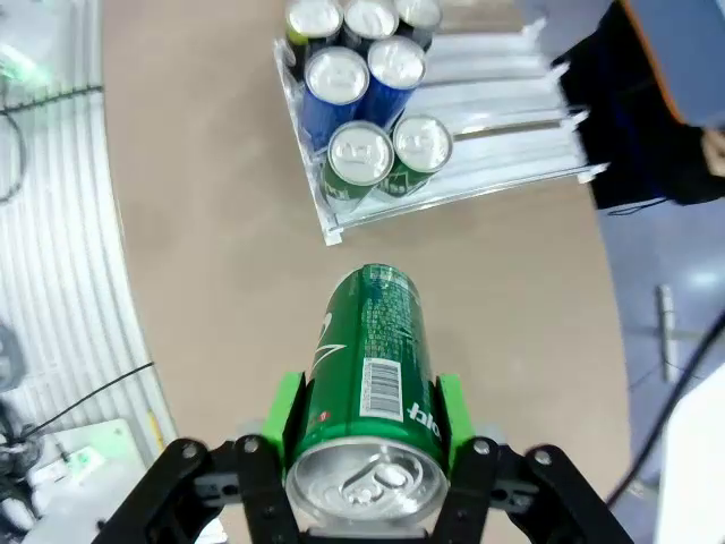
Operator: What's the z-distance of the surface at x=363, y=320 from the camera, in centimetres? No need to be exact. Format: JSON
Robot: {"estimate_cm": 15}
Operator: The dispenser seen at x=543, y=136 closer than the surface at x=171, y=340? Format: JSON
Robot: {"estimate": false}
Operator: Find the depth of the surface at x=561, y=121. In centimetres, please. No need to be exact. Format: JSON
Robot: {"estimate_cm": 49}
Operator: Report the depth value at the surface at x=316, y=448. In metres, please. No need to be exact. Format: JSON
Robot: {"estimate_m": 0.10}
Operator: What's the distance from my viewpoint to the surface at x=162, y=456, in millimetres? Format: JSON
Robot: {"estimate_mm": 94}
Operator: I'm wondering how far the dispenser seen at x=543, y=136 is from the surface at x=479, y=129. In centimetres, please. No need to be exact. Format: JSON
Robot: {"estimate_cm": 10}
